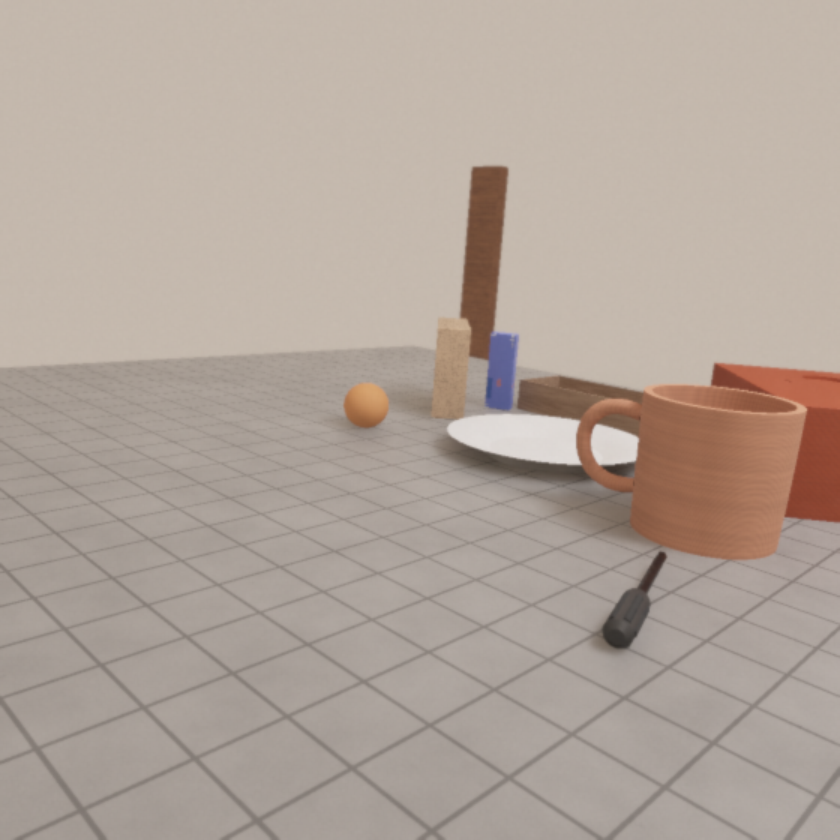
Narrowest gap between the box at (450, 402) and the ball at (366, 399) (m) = 0.063
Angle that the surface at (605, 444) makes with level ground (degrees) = 22
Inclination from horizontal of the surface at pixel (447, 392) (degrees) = 90
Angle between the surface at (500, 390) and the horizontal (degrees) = 90
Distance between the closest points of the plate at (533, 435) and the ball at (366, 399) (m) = 0.061
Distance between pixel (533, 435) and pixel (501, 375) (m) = 0.135
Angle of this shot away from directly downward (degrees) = 77
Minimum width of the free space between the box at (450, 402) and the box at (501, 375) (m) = 0.024
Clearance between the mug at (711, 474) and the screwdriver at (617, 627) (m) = 0.032
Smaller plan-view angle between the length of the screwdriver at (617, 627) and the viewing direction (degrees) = 26
